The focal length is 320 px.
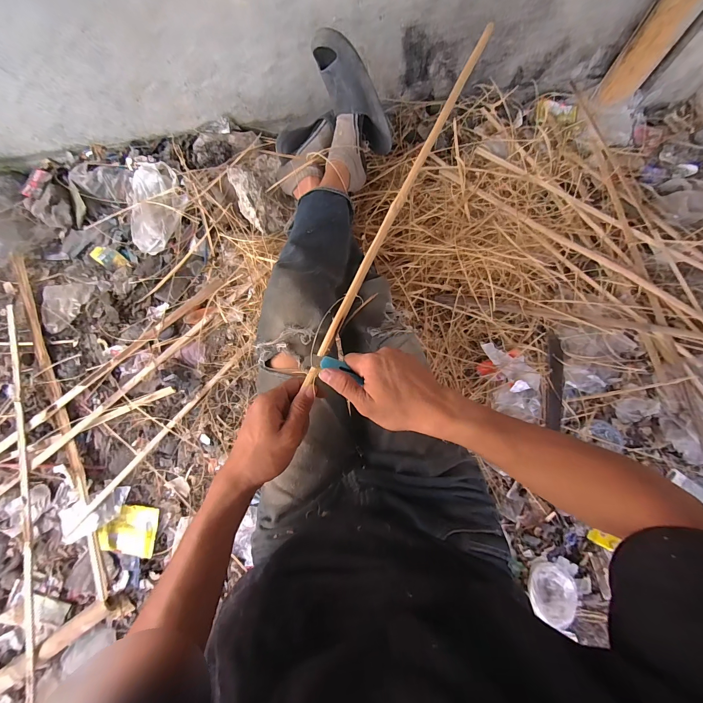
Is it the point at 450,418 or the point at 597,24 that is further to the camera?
the point at 597,24

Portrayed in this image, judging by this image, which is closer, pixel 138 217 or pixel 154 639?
pixel 154 639

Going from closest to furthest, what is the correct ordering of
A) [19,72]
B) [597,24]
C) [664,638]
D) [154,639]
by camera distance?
[664,638], [154,639], [19,72], [597,24]

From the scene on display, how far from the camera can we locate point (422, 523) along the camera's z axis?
1.323ft

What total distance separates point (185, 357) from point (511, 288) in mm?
839

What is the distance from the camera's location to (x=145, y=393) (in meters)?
0.80

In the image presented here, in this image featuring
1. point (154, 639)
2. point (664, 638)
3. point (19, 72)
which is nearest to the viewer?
point (664, 638)

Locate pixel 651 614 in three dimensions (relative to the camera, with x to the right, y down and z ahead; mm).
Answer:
(238, 208, 251)

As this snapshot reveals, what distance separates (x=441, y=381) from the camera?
0.79 metres

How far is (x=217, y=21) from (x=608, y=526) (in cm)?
111.9

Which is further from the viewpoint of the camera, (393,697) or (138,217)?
(138,217)

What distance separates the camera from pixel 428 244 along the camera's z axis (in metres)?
0.81

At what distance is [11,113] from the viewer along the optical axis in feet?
2.61

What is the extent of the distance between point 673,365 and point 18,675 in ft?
5.10

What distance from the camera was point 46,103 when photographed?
784 millimetres

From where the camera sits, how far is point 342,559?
36.4cm

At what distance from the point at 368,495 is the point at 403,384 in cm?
18.0

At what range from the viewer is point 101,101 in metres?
0.80

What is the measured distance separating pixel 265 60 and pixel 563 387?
1.07 meters

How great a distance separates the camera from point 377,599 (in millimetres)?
332

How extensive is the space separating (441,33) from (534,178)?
42.3cm

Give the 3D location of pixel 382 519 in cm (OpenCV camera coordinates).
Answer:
(3.9, 20.9, 39.5)

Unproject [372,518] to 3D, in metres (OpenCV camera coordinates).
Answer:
(0.027, 0.209, 0.398)
